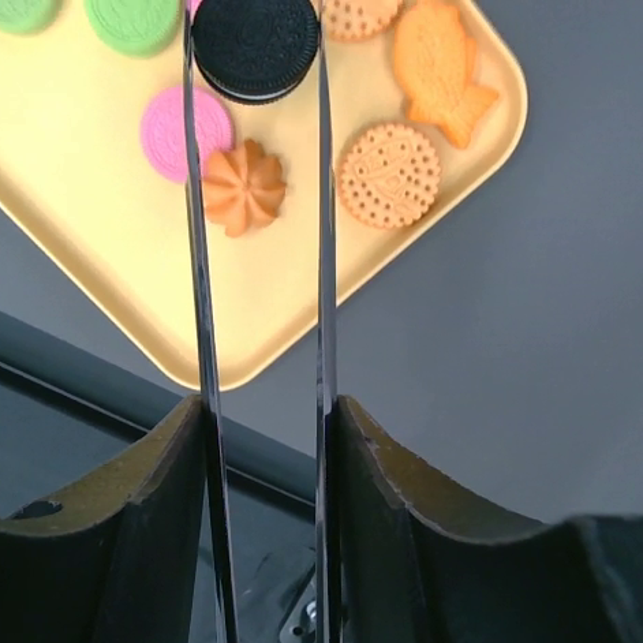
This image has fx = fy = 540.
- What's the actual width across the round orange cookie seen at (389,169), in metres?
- about 0.047 m
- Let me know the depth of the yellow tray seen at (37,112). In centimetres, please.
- about 25.8 cm
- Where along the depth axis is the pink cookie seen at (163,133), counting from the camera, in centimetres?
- about 25.3 cm
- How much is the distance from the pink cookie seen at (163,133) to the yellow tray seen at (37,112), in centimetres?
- about 6.4 cm
